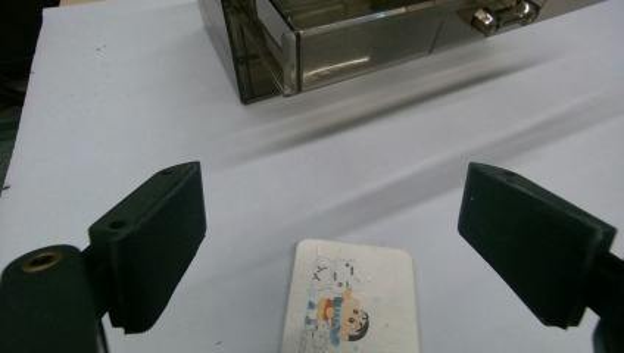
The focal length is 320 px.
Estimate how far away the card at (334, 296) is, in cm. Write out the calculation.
Physical span: about 6.0 cm
Edge pixels: (289, 296), (414, 296)
Apparent span = 414 - 289 = 125 px
Distance = focal length * physical span / apparent span = 320 * 6.0 / 125 = 15.4 cm
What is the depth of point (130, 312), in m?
0.07
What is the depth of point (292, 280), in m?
0.16
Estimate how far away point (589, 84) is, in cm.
25.1
